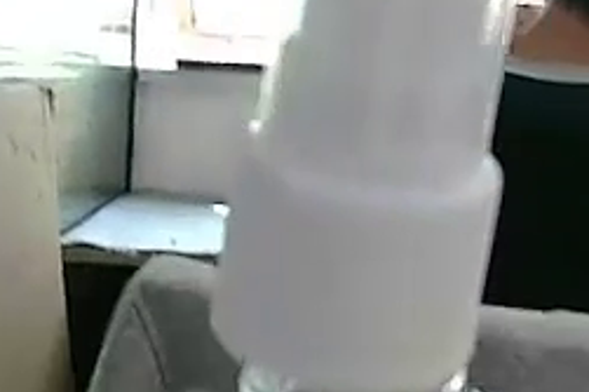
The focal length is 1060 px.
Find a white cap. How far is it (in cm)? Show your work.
Position in the image: (367, 184)
Edges: (263, 91), (490, 126)
Apparent size = √((490 - 263)² + (126 - 91)²) = 230 px
Physical size ≈ 1.9 cm
Distance = focal length · physical size / apparent size = 1060 · 1.9 / 230 = 8.8 cm
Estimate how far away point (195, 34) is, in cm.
228.1
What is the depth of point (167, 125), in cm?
220.6
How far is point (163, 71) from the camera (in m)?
2.190
